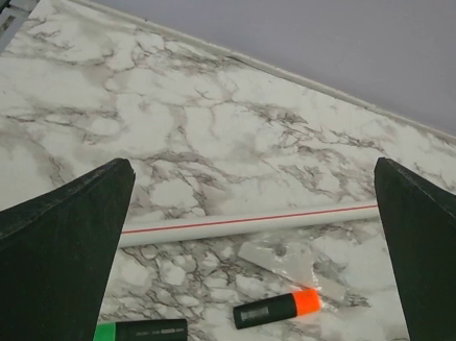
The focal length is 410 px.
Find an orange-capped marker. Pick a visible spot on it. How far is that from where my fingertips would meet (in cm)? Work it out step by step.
Where the fingertips would meet: at (252, 168), depth ~ 14.9 cm
Orange-capped marker: at (300, 303), depth ~ 48.4 cm
Ahead = object depth - fingertip depth = 48.4 - 14.9 = 33.5 cm
Right of the fingertips ~ 4.0 cm
Down from the fingertips ~ 20.4 cm
Total distance = sqrt(ahead**2 + right**2 + down**2) = sqrt(33.5**2 + 4.0**2 + 20.4**2) = 39.4 cm
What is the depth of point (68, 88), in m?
0.534
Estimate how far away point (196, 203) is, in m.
0.518
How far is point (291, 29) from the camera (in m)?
0.630
